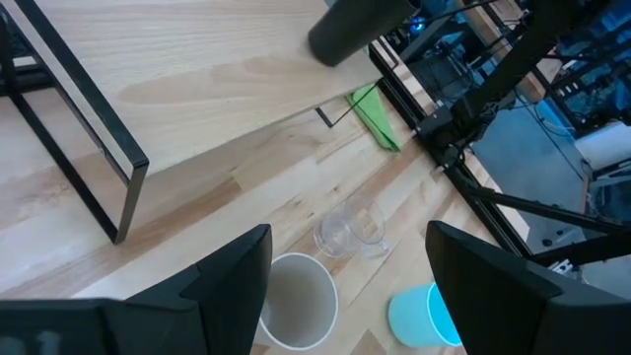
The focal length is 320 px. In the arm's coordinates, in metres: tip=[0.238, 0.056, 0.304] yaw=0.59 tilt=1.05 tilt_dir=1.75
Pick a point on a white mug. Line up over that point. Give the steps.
White mug: pixel (301, 307)
Going straight down, the gripper lands at: (155, 335)
Error right in the picture ≈ 0.132 m
Error up in the picture ≈ 0.031 m
Picture right, in the arm's axes = (cos(yaw), sin(yaw)) = (cos(0.59), sin(0.59)) = (0.831, 0.556)
Picture up, in the arm's axes = (-sin(yaw), cos(yaw)) = (-0.556, 0.831)
Move = error right × picture right + error up × picture up = 0.132 × (0.831, 0.556) + 0.031 × (-0.556, 0.831) = (0.092, 0.099) m
New position = tip + move = (0.238, 0.056) + (0.092, 0.099) = (0.330, 0.155) m
Length of the move = √(0.092² + 0.099²) = 0.135 m
Lined up before moving (within 0.02 m)? 0.135 ≥ 0.02, so no
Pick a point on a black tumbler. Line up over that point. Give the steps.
Black tumbler: pixel (358, 20)
Going straight down, the gripper lands at: (155, 335)
Error right in the picture ≈ 0.093 m
Error up in the picture ≈ 0.317 m
Picture right, in the arm's axes = (cos(yaw), sin(yaw)) = (cos(0.59), sin(0.59)) = (0.831, 0.556)
Picture up, in the arm's axes = (-sin(yaw), cos(yaw)) = (-0.556, 0.831)
Move = error right × picture right + error up × picture up = 0.093 × (0.831, 0.556) + 0.317 × (-0.556, 0.831) = (-0.099, 0.315) m
New position = tip + move = (0.238, 0.056) + (-0.099, 0.315) = (0.139, 0.371) m
Length of the move = √((-0.099)² + 0.315²) = 0.330 m
Lined up before moving (within 0.02 m)? 0.330 ≥ 0.02, so no
